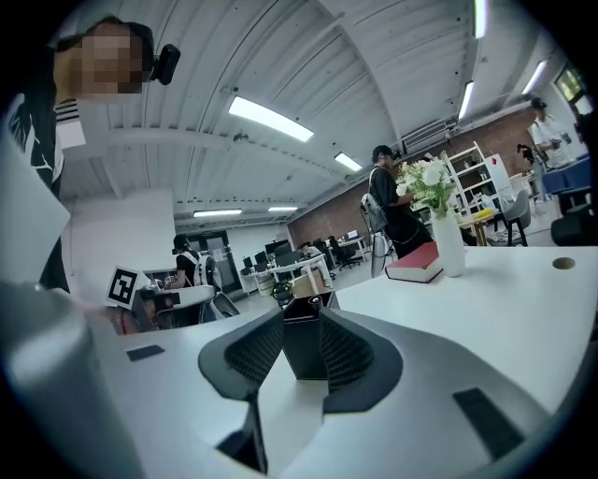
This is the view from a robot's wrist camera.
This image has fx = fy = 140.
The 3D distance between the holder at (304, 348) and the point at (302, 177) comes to 398 cm.
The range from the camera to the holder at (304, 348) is 17 cm.
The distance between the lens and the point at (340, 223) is 468 cm.
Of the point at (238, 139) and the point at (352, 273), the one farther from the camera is the point at (352, 273).
